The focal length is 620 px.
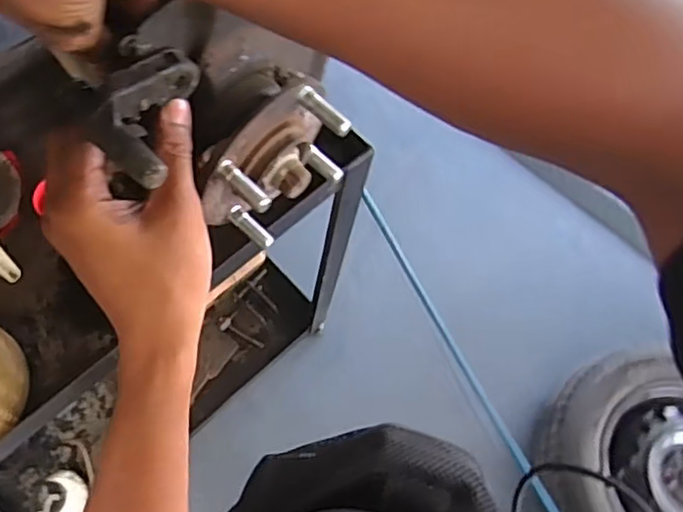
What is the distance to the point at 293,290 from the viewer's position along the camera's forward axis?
154.8 cm

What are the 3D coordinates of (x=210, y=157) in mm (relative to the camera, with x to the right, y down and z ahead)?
(-81, -60, 363)

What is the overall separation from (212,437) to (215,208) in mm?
1245

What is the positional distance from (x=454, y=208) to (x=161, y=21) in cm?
133.0

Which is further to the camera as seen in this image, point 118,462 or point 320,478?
point 320,478

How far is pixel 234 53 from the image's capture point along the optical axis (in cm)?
36.5

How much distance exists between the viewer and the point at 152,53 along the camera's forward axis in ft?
1.05

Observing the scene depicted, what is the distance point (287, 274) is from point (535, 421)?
2.124 ft

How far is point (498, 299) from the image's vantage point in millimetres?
1526

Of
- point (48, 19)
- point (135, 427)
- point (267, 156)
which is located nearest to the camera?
point (48, 19)

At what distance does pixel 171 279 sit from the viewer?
325mm

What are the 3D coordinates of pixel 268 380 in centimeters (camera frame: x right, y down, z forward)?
(-19.6, 30.4, 157.0)

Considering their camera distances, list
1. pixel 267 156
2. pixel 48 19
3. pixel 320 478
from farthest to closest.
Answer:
pixel 320 478 → pixel 267 156 → pixel 48 19

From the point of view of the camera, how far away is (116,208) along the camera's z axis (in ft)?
1.03

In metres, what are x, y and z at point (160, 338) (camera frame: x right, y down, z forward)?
(-0.099, 0.044, 0.328)

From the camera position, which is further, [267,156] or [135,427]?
[267,156]

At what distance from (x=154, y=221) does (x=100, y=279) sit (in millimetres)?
42

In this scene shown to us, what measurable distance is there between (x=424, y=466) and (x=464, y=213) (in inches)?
43.67

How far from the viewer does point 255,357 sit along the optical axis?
4.962 feet

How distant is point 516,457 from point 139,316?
1089mm

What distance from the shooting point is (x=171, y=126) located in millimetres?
336

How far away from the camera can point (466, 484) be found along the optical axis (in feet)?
1.71
